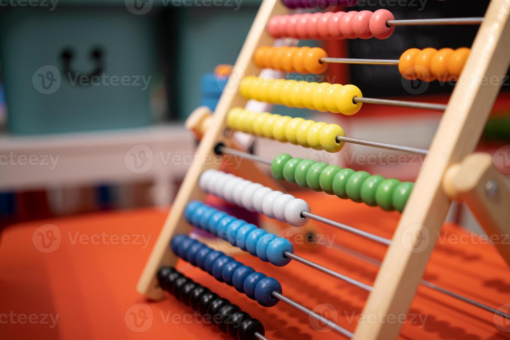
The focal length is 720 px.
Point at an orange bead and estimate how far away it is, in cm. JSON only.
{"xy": [425, 64], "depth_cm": 37.5}
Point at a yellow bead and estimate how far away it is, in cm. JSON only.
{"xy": [348, 100], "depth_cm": 38.9}
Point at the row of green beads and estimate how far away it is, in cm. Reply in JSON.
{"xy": [343, 182], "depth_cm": 37.2}
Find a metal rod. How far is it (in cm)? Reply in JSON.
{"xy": [401, 104], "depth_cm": 36.5}
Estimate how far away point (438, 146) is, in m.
0.334
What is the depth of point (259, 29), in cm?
47.0
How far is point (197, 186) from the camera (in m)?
0.463
